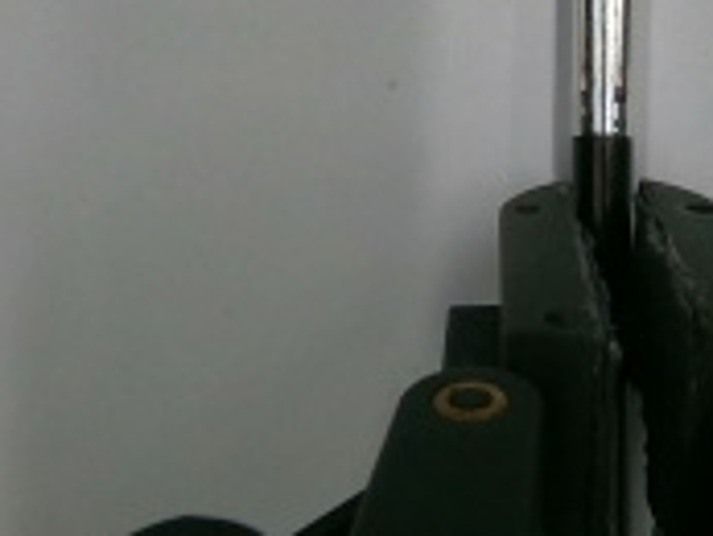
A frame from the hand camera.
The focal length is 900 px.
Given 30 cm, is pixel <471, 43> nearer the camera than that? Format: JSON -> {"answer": true}
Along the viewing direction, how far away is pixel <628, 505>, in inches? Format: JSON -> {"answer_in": 3.8}
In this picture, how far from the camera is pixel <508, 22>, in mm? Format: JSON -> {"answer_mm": 116}
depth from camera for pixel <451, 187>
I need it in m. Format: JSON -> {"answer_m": 0.118}
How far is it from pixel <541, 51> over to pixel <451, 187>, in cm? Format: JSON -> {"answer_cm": 2.2}
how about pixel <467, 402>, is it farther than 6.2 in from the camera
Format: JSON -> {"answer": false}
